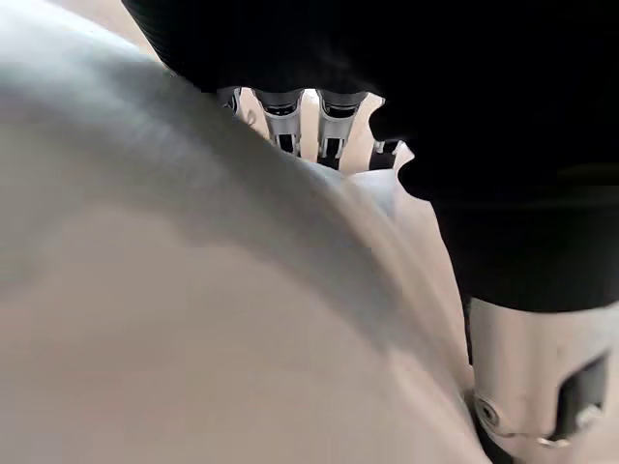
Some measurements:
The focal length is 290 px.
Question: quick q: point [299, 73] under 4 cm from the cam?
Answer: No

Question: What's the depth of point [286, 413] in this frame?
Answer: 7.8 cm

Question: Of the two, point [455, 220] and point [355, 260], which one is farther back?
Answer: Point [355, 260]

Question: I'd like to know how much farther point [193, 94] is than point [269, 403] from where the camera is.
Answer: 2.1 cm

